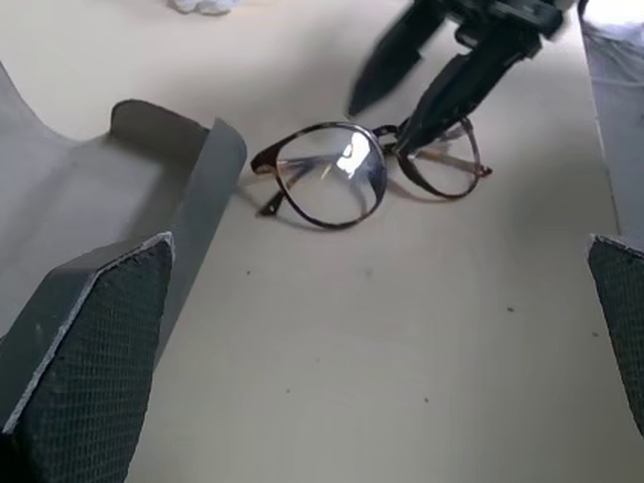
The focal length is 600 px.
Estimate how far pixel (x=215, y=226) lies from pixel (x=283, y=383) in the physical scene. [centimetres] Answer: 6.8
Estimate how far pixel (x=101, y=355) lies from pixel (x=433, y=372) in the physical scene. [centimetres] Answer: 16.3
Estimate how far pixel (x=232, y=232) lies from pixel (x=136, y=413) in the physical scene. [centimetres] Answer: 15.9
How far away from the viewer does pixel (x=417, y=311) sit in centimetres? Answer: 23.7
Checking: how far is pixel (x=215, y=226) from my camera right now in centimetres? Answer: 23.3
